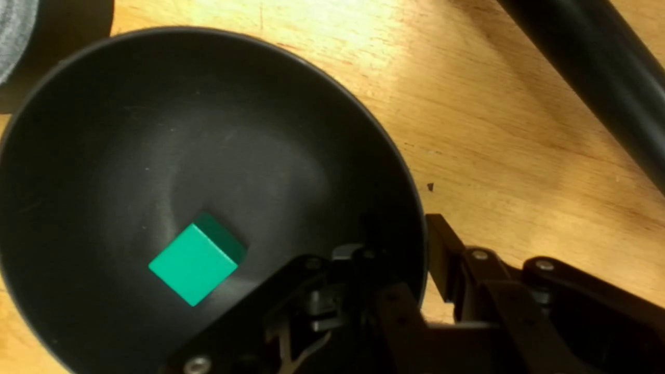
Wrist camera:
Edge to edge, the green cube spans 3.8 centimeters.
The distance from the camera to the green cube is 18.3 centimeters.
